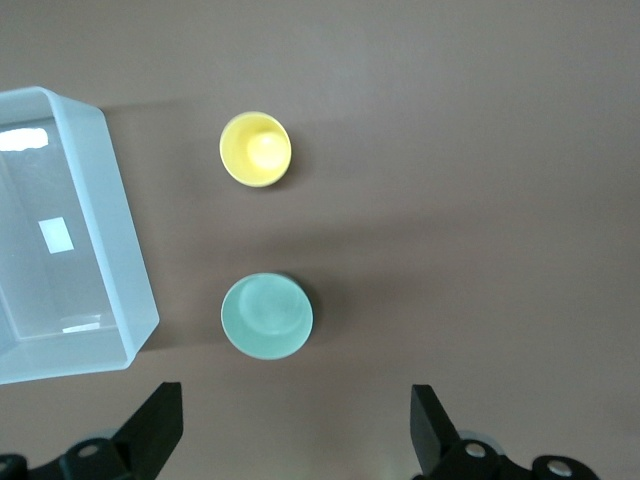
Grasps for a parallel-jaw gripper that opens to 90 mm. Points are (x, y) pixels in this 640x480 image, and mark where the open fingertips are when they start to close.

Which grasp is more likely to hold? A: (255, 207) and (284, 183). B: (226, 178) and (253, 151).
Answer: B

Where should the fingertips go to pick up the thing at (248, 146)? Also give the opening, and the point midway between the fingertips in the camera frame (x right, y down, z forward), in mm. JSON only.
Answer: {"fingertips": [[234, 116], [259, 189]], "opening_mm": 90, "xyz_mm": [-90, -108, 463]}

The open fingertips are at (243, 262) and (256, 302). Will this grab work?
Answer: Yes

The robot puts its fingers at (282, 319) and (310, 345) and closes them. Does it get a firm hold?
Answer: Yes

